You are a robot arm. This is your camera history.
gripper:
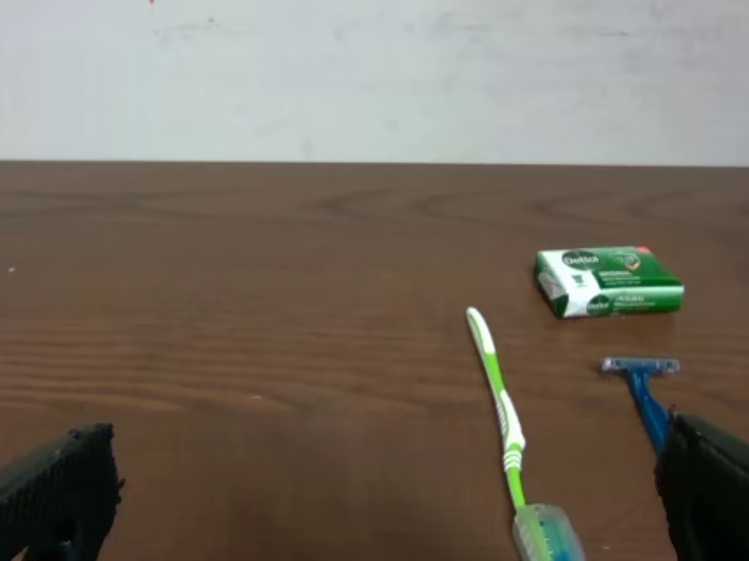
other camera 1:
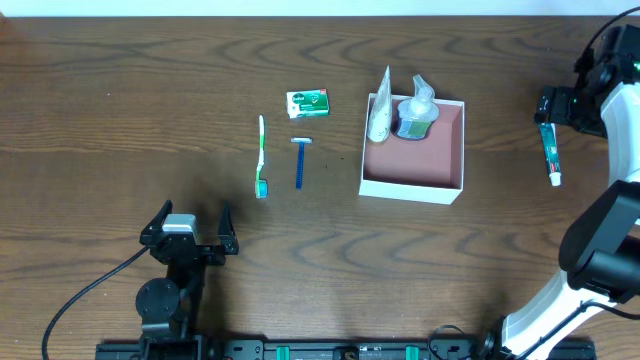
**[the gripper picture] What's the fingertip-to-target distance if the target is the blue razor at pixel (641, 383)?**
0.29m.

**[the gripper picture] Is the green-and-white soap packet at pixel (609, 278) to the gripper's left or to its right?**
Right.

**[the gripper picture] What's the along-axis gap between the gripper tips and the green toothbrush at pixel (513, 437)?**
0.15m.

